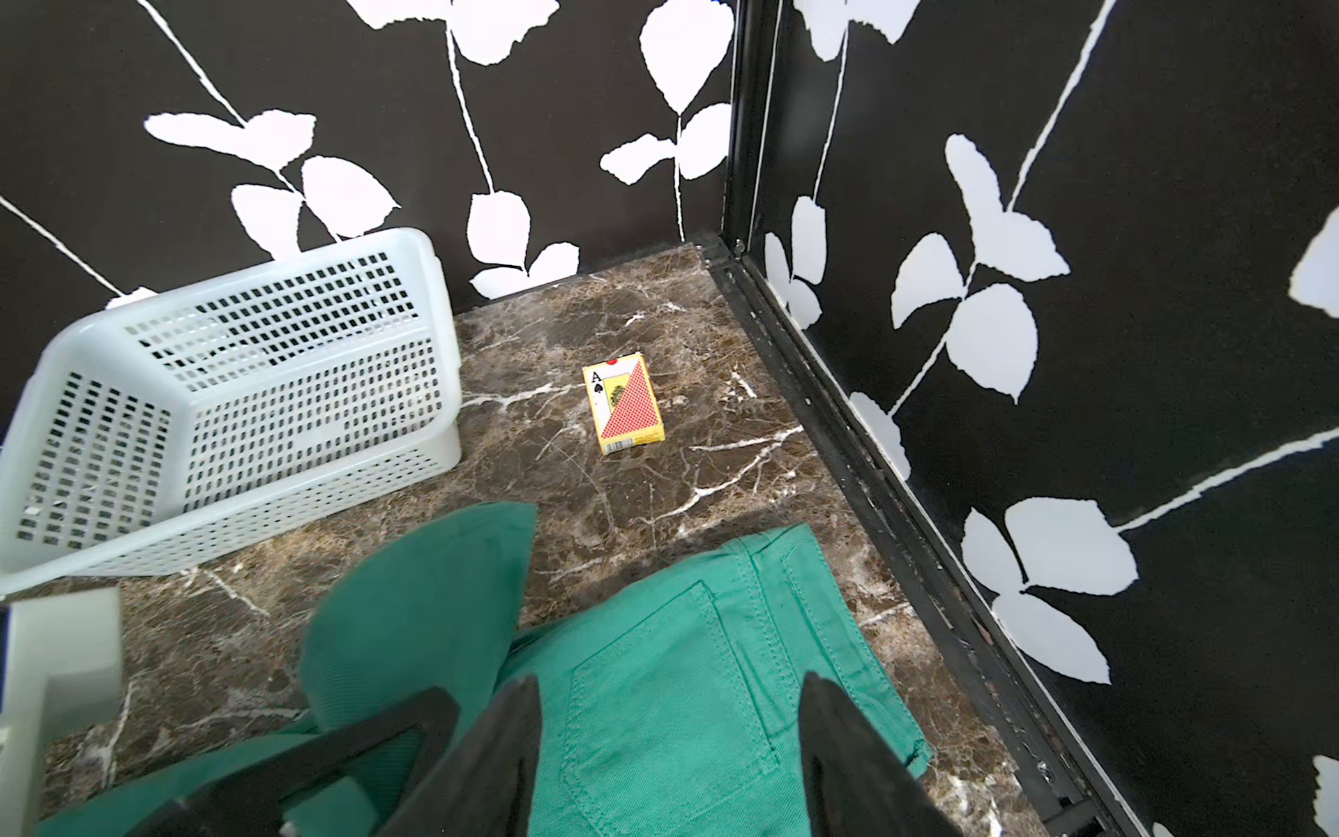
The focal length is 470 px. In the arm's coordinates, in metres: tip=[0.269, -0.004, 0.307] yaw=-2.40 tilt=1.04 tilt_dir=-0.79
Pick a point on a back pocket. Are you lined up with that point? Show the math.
Back pocket: at (653, 734)
Spot straight below the gripper: (692, 736)
Gap right in the picture ≈ -0.027 m
Gap up in the picture ≈ 0.002 m
Picture right, in the arm's axes = (cos(yaw), sin(yaw)) = (cos(-2.40), sin(-2.40)) = (-0.737, -0.675)
Picture up, in the arm's axes = (-sin(yaw), cos(yaw)) = (0.675, -0.737)
Move = gap right × picture right + gap up × picture up = -0.027 × (-0.737, -0.675) + 0.002 × (0.675, -0.737) = (0.021, 0.017) m
Target = tip + move = (0.269, -0.004) + (0.021, 0.017) = (0.290, 0.013) m
Distance to move = √(0.021² + 0.017²) = 0.027 m
Lined up (within 0.02 m)? 0.027 ≥ 0.02, so no
